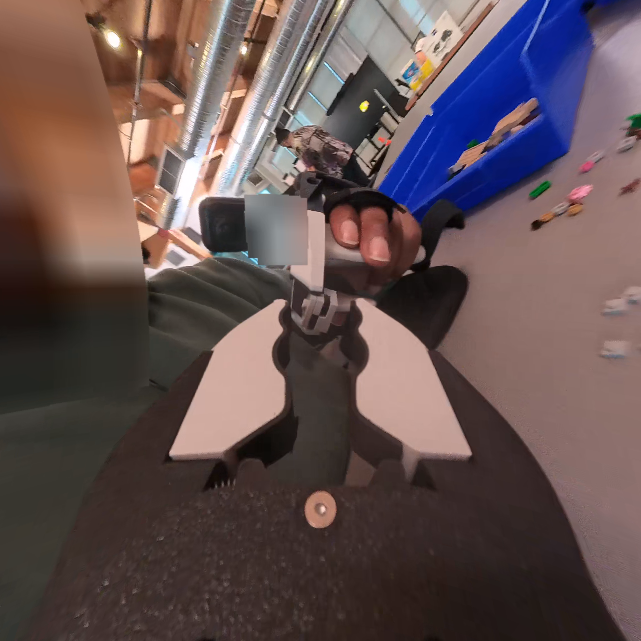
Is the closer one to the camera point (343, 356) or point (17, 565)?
point (17, 565)

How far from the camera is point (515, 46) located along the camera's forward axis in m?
0.401

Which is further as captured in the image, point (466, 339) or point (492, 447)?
point (466, 339)

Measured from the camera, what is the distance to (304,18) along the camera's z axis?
4.248 metres

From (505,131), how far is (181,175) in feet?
14.089

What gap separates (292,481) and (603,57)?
0.586m

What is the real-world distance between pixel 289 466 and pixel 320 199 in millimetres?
216

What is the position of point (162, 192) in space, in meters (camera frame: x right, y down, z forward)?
(-2.431, -1.970, 4.126)

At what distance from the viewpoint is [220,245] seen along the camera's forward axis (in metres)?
0.230

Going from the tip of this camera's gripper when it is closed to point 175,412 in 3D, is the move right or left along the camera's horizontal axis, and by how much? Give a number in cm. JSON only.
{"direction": "left", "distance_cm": 3.9}

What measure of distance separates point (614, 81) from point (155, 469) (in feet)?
1.591

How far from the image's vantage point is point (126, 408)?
0.715ft

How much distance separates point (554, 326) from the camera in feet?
0.557

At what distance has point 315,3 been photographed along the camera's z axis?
13.639 feet

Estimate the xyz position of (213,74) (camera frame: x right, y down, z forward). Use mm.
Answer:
(-1202, -2768, 3032)

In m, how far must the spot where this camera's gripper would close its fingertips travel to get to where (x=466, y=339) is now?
0.146

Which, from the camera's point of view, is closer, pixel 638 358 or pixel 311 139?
pixel 638 358

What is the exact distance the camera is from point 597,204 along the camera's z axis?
200 millimetres

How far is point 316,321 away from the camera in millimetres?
129

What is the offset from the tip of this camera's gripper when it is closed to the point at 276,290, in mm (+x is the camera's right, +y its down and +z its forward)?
(-68, -38, 271)

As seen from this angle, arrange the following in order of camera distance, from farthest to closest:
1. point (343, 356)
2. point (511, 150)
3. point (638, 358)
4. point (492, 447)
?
point (343, 356), point (511, 150), point (638, 358), point (492, 447)

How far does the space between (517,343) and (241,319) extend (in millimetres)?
282

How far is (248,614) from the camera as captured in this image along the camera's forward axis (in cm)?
3.8

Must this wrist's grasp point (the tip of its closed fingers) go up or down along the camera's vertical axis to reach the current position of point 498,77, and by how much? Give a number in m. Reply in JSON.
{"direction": "up", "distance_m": 0.384}

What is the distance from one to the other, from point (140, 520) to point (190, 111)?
4377 mm

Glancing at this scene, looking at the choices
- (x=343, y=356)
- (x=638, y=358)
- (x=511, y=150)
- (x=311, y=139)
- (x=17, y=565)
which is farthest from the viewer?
(x=311, y=139)

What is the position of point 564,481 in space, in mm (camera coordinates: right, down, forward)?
(111, 73, 123)
